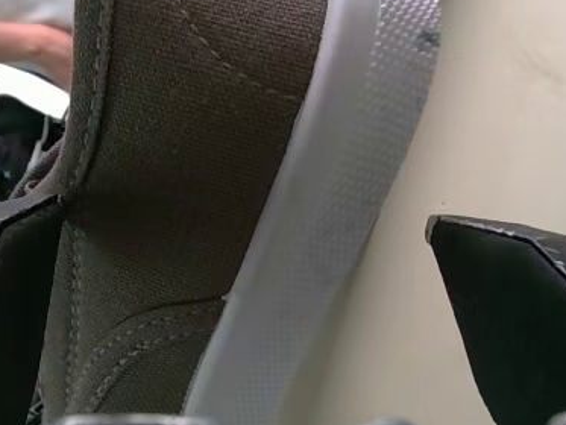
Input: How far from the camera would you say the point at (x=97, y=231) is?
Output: Approx. 9.6 cm
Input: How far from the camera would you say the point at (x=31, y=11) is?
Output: Approx. 87.5 cm
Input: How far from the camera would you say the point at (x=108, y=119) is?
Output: Approx. 9.0 cm
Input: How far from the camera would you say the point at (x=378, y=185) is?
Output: Approx. 10.3 cm
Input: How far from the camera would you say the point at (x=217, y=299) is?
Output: Approx. 10.1 cm
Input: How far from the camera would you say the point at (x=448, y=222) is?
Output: Approx. 10.0 cm
